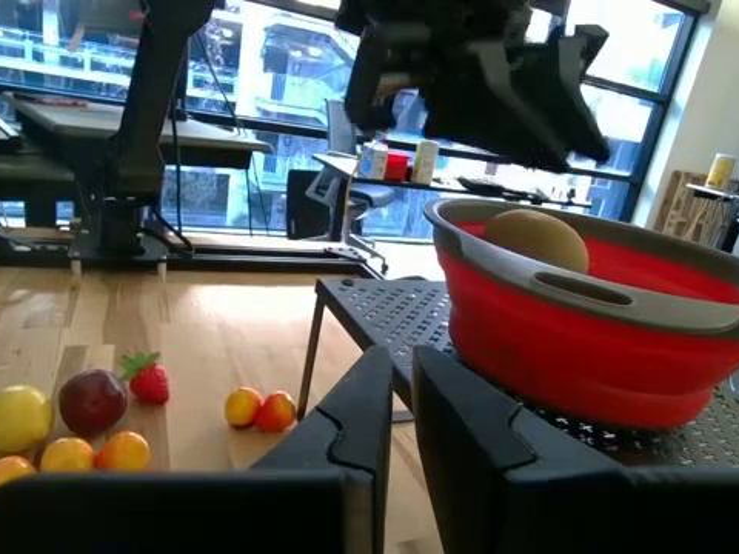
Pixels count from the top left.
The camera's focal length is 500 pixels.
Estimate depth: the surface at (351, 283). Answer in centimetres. 38.2cm
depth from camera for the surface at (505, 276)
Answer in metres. 0.198m
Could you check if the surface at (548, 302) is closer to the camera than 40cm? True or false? true
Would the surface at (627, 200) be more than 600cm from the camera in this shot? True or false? false
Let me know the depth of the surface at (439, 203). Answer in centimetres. 29.5cm
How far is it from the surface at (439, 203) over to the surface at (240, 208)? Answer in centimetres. 337.4cm
